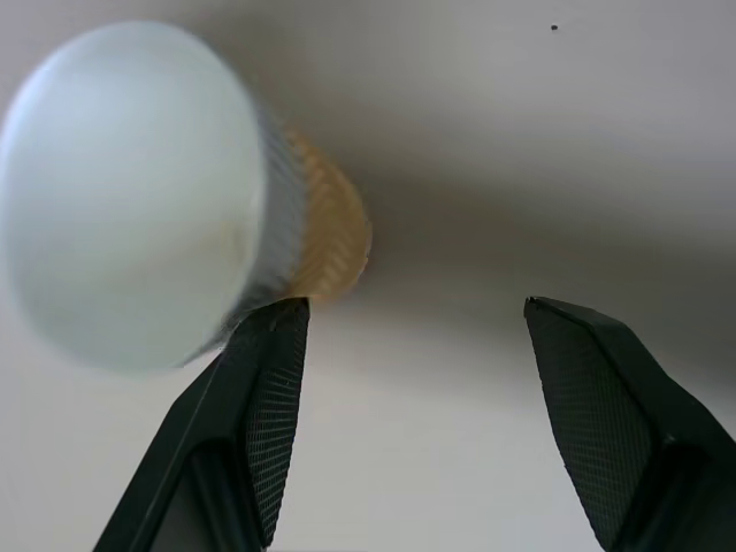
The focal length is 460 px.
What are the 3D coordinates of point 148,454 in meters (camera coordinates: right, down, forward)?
(-0.029, 0.023, 0.059)

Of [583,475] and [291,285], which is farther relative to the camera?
[291,285]

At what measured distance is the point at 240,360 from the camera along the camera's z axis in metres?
0.070

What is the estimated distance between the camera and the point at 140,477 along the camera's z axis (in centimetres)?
5.7

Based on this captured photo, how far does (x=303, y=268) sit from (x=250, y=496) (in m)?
0.058

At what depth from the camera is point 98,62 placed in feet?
0.312

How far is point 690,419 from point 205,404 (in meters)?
0.066

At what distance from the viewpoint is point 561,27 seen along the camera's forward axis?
0.500 feet

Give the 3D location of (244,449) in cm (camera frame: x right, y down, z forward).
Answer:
(-1.6, 2.3, 6.0)

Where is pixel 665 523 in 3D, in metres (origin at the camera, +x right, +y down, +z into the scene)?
(0.040, 0.033, 0.061)

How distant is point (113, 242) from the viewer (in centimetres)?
10.5

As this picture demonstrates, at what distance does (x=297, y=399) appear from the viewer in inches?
3.40

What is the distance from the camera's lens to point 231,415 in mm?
61

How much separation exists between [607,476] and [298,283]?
0.244ft

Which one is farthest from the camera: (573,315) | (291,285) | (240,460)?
(291,285)

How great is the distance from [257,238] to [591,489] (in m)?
0.075

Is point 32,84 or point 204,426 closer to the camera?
point 204,426

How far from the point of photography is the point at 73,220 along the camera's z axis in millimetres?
106

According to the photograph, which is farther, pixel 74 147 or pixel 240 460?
pixel 74 147

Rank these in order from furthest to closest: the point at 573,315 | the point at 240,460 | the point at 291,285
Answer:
1. the point at 291,285
2. the point at 573,315
3. the point at 240,460

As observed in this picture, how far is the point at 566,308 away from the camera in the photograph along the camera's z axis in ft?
0.281

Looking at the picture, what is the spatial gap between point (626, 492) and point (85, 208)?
0.397 feet

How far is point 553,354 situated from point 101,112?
0.359 feet
